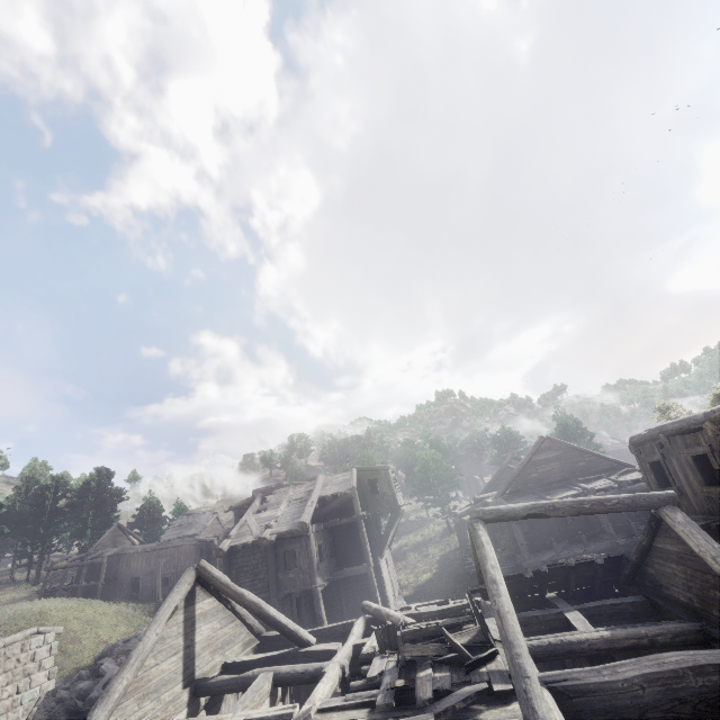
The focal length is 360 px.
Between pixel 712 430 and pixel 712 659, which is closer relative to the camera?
pixel 712 659

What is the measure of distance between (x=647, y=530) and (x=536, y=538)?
13.0 meters

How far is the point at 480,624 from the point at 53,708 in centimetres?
2350

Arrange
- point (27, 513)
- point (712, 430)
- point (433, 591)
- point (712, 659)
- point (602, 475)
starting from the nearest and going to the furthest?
point (712, 659)
point (712, 430)
point (602, 475)
point (433, 591)
point (27, 513)

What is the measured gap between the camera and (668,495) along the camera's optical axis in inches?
369

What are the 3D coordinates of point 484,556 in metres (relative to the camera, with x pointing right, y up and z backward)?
(3.15, -4.97, -9.11)

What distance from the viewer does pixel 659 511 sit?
367 inches

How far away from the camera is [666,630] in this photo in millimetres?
8477

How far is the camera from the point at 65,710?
58.0 ft

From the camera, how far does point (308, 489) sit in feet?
78.2

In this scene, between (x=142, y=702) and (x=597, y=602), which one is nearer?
(x=142, y=702)

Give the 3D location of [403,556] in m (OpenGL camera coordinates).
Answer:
(4.19, -19.00, -34.84)

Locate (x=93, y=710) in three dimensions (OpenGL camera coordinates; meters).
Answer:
(-5.87, -7.74, -7.95)

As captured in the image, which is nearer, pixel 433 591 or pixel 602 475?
pixel 602 475

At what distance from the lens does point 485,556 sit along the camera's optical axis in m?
9.10

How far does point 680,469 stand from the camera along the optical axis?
12078 mm

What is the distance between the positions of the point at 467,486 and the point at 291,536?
5682 centimetres

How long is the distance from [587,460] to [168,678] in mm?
23684

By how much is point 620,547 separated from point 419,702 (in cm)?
1694

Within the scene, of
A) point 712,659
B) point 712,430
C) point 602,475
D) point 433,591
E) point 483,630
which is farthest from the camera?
point 433,591

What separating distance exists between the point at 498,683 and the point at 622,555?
6.88m

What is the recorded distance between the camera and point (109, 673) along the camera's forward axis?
752 inches

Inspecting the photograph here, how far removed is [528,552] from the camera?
63.0 ft
